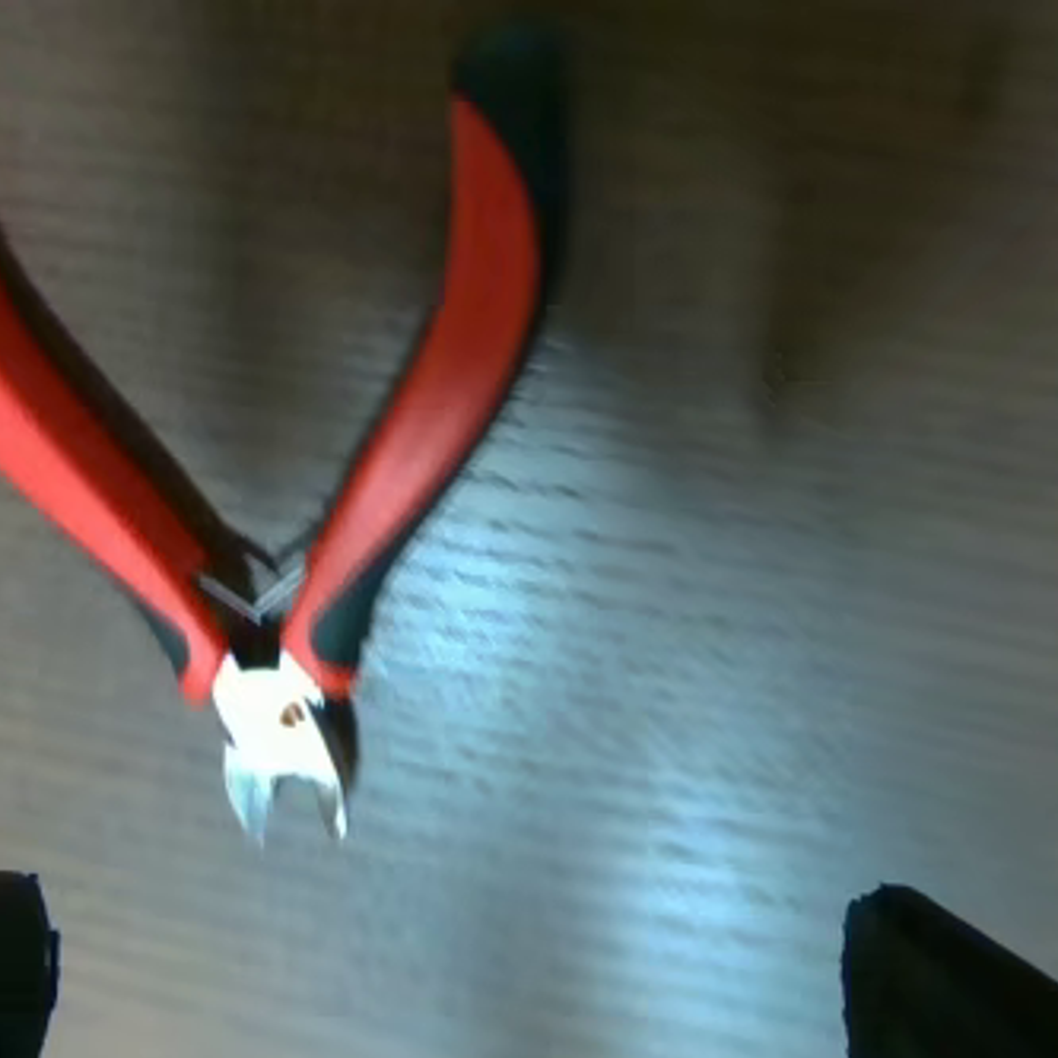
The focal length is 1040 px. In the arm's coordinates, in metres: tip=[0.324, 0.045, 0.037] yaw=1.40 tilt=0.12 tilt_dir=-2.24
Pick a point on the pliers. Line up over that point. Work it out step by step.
Pliers: pixel (265, 656)
Going straight down, the gripper lands at: (489, 667)
Error right in the image ≈ -0.029 m
Error up in the image ≈ 0.003 m
Image right, in the arm's axes = (cos(yaw), sin(yaw)) = (cos(1.40), sin(1.40)) = (0.170, 0.985)
Image up, in the arm's axes = (-sin(yaw), cos(yaw)) = (-0.985, 0.170)
Move = error right * image right + error up * image up = -0.029 * (0.170, 0.985) + 0.003 * (-0.985, 0.170) = (-0.008, -0.028) m
Goal = tip + move = (0.324, 0.045) + (-0.008, -0.028) = (0.316, 0.017) m
Length of the move = sqrt((-0.008)^2 + (-0.028)^2) = 0.029 m
Already lined up (within 0.02 m)? 0.029 >= 0.02, so no
